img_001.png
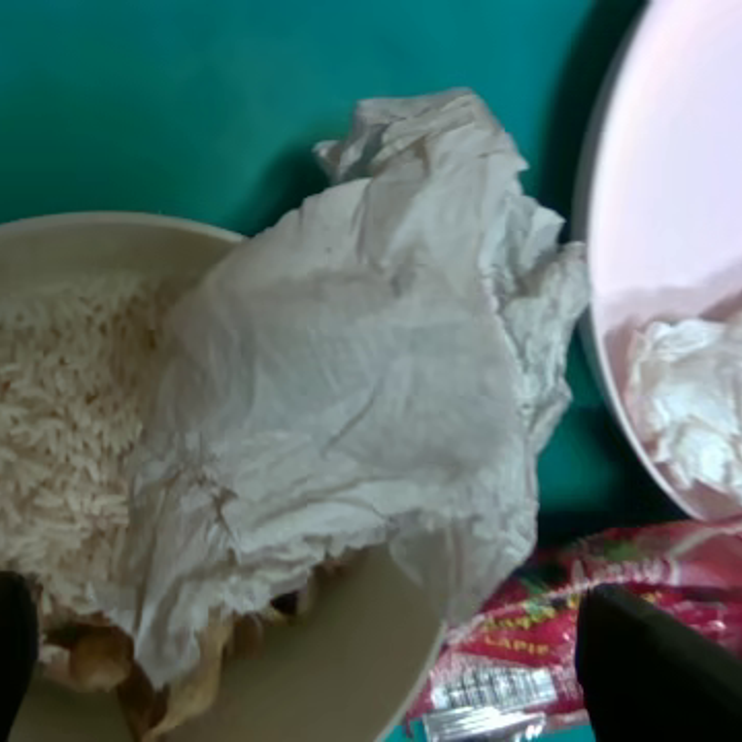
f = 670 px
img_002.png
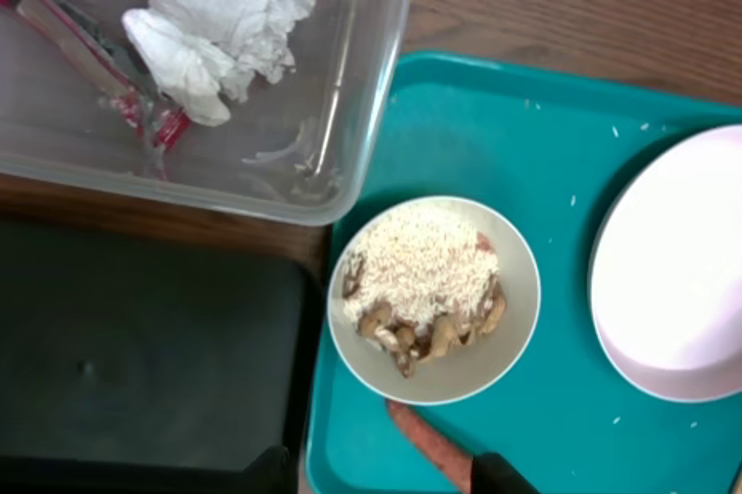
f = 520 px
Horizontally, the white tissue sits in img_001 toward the right.
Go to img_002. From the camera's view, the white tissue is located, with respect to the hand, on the left.
